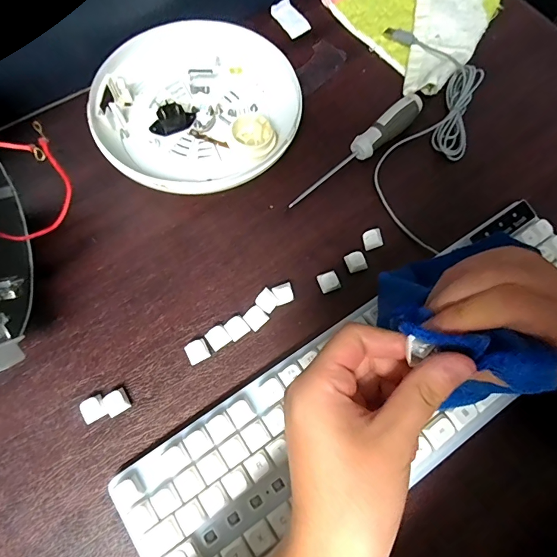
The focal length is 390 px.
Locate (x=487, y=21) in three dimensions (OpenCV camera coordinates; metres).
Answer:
(0.246, -0.303, 0.461)

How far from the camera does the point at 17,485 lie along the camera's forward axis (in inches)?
11.68

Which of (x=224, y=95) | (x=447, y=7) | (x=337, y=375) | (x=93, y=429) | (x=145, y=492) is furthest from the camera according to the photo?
(x=447, y=7)

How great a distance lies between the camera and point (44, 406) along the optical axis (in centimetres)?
31.8

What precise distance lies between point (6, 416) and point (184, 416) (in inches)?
5.62

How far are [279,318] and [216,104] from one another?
240 mm

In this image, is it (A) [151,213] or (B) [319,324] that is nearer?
(B) [319,324]

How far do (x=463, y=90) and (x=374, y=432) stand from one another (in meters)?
0.40

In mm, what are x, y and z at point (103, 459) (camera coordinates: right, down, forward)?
(-136, 141, 305)

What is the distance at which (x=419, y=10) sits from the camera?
1.564 ft

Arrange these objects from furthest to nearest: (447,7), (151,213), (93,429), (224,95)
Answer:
(447,7) > (224,95) > (151,213) > (93,429)

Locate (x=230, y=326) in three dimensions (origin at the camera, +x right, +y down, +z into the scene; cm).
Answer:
(-4.1, 4.1, 33.5)

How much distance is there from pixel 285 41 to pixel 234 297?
0.32 metres

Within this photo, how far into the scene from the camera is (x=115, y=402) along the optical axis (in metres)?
0.31

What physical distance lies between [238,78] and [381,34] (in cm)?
18.1

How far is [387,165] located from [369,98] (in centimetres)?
9.7

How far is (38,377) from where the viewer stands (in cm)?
32.6

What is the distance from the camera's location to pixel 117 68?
405mm

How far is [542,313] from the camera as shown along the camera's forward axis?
6.87 inches

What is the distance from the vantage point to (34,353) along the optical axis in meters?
0.33

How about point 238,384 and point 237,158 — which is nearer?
point 238,384

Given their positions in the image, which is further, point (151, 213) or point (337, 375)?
point (151, 213)

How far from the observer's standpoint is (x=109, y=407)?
12.10 inches
